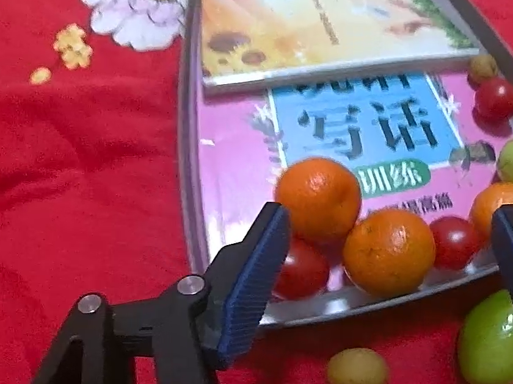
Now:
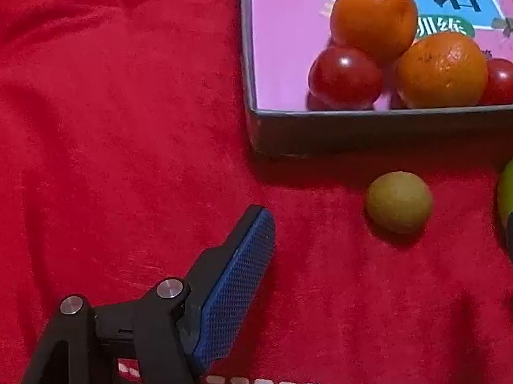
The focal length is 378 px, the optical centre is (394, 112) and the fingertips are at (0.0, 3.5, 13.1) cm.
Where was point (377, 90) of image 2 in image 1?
[326, 275]
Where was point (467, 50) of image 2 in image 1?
[412, 231]
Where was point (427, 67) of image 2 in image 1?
[369, 263]
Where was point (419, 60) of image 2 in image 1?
[361, 252]
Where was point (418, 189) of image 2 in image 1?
[373, 365]
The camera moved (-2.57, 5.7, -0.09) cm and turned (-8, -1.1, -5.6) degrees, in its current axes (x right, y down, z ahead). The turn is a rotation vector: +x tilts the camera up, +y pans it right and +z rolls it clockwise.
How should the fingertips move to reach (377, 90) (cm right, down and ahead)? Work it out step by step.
In image 1: (326, 275)
Lens distortion: too large to triangulate
Depth by eye ≈ 15.7 cm
Right of the camera = (x − centre x) × depth ÷ focal length = (377 − 394) × 15.7 ÷ 378 = -0.7 cm
Down from the camera = (y − centre y) × depth ÷ focal length = (90 − 112) × 15.7 ÷ 378 = -0.9 cm
Offset = (right, down, depth) − fingertips = (-0.7, -0.9, 15.7) − (0.0, 3.5, 13.1) = (-0.7, -4.4, 2.6) cm
Between the fingers? no
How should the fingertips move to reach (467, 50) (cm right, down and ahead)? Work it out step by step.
In image 1: (412, 231)
Lens distortion: small
Without the rotation = (412, 231) rotated by (8, 1.1, 5.6) degrees = (410, 177)
Parallax in y = 177 − 50 = 127 px
Pixels from centre = 177 − 112 = 65 px
Depth = (focal length × move down − pixels from centre × move ahead) ÷ parallax = (378 × 5.7 − 65 × (-0.09)) ÷ 127 = (2154.6 − (-5.85)) ÷ 127 = 2160.45 ÷ 127 = 17.0 cm
Right of the camera = (x − centre x) × depth ÷ focal length = (467 − 394) × 17.0 ÷ 378 = 3.3 cm
Down from the camera = (y − centre y) × depth ÷ focal length = (50 − 112) × 17.0 ÷ 378 = -2.8 cm
Offset = (right, down, depth) − fingertips = (3.3, -2.8, 17.0) − (0.0, 3.5, 13.1) = (3.3, -6.3, 3.9) cm
Between the fingers? no
